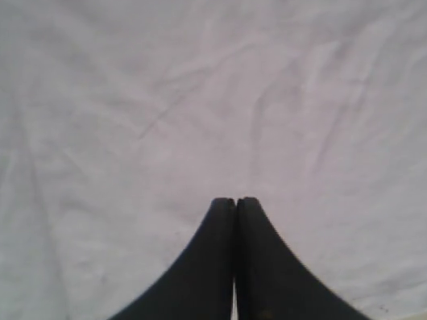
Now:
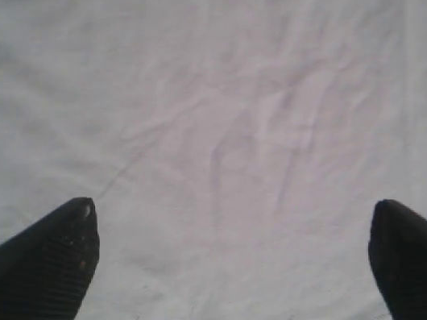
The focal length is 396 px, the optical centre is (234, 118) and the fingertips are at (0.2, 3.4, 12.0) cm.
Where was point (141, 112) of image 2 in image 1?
[186, 53]
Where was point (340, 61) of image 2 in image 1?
[403, 12]
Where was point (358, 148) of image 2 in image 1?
[409, 109]
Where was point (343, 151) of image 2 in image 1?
[394, 110]
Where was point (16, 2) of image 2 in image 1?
out of view
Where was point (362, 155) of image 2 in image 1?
[412, 116]
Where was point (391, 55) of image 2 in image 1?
out of view
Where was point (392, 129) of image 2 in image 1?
out of view
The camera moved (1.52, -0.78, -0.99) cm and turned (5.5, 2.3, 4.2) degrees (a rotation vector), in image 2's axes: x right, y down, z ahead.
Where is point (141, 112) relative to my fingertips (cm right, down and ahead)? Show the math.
Match in image 1: (186, 53)
Lens distortion: small
Without the rotation = (186, 53) rotated by (-5.5, -2.3, -4.2) degrees = (167, 95)
Disparity in x = 167 − 141 = 26 px
Pixels from centre = 167 − 234 = -67 px
Depth = (focal length × move right − pixels from centre × move ahead) ÷ disparity = (396 × 1.52 − (-67) × (-0.99)) ÷ 26 = (601.92 − 66.33) ÷ 26 = 535.59 ÷ 26 = 20.6 cm
Right of the camera = (x − centre x) × depth ÷ focal length = (141 − 234) × 20.6 ÷ 396 = -4.8 cm
Down from the camera = (y − centre y) × depth ÷ focal length = (112 − 118) × 20.6 ÷ 396 = -0.3 cm
Offset = (right, down, depth) − fingertips = (-4.8, -0.3, 20.6) − (0.2, 3.4, 12.0) = (-5.0, -3.7, 8.6) cm
Between the fingers? no
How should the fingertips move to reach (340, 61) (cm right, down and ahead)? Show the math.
Match in image 1: (403, 12)
Lens distortion: small
Without the rotation = (403, 12) rotated by (-5.5, -2.3, -4.2) degrees = (375, 42)
Disparity in x = 375 − 340 = 35 px
Pixels from centre = 375 − 234 = 141 px
Depth = (focal length × move right − pixels from centre × move ahead) ÷ disparity = (396 × 1.52 − 141 × (-0.99)) ÷ 35 = (601.92 − (-139.59)) ÷ 35 = 741.51 ÷ 35 = 21.2 cm
Right of the camera = (x − centre x) × depth ÷ focal length = (340 − 234) × 21.2 ÷ 396 = 5.7 cm
Down from the camera = (y − centre y) × depth ÷ focal length = (61 − 118) × 21.2 ÷ 396 = -3.1 cm
Offset = (right, down, depth) − fingertips = (5.7, -3.1, 21.2) − (0.2, 3.4, 12.0) = (5.5, -6.5, 9.2) cm
Between the fingers? no
